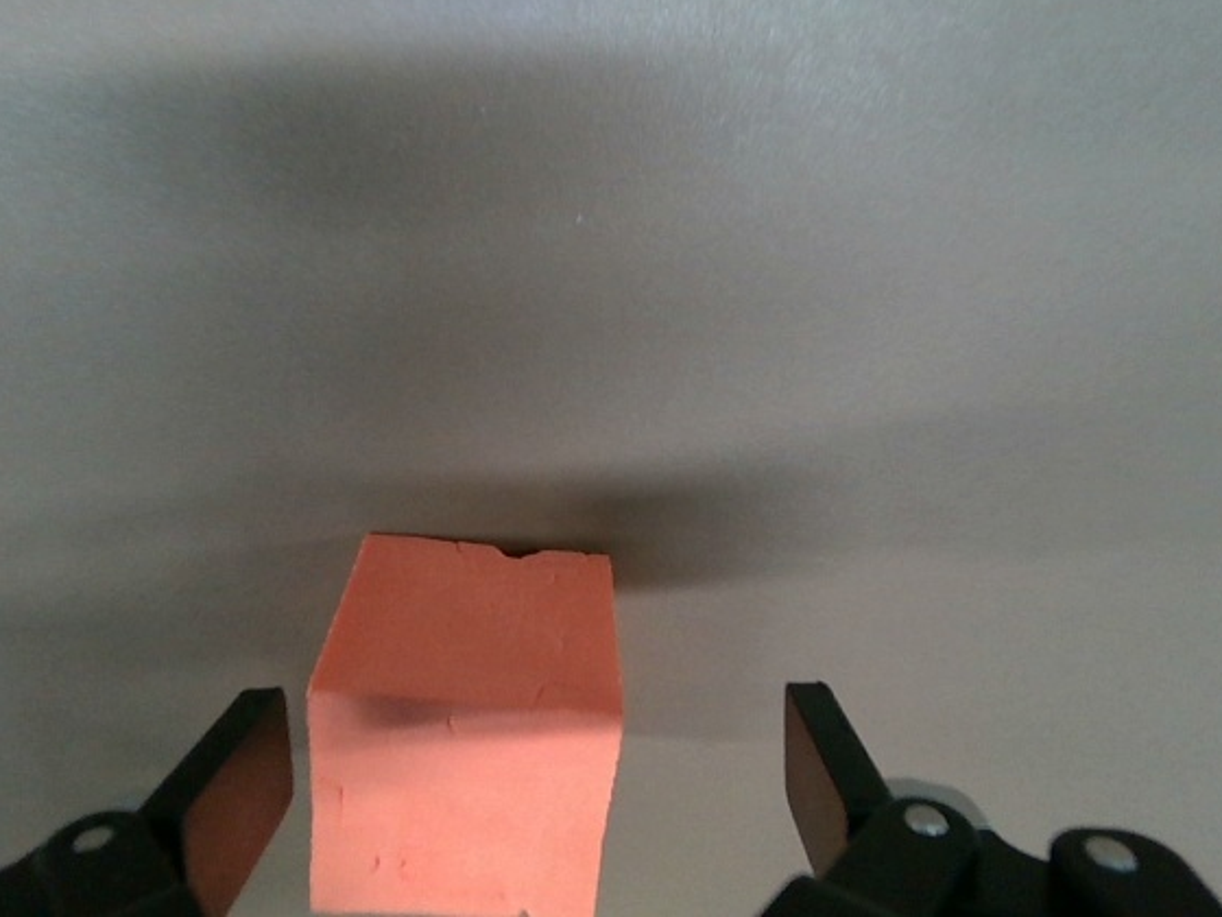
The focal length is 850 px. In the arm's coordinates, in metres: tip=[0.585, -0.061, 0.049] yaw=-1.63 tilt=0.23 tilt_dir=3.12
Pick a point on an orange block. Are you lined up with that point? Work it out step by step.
Orange block: pixel (463, 725)
Going straight down, the gripper lands at: (540, 683)
Offset right in the image ~ -0.014 m
Offset up in the image ~ -0.004 m
Image right, in the arm's axes = (cos(yaw), sin(yaw)) = (cos(-1.63), sin(-1.63)) = (-0.059, -0.998)
Image up, in the arm's axes = (-sin(yaw), cos(yaw)) = (0.998, -0.059)
Move = offset right * image right + offset up * image up = -0.014 * (-0.059, -0.998) + (-0.004) * (0.998, -0.059) = (-0.003, 0.014) m
New position = tip + move = (0.585, -0.061) + (-0.003, 0.014) = (0.582, -0.047) m
Distance to move = sqrt((-0.003)**2 + 0.014**2) = 0.014 m
Lined up (within 0.02 m)? 0.014 < 0.02, so yes
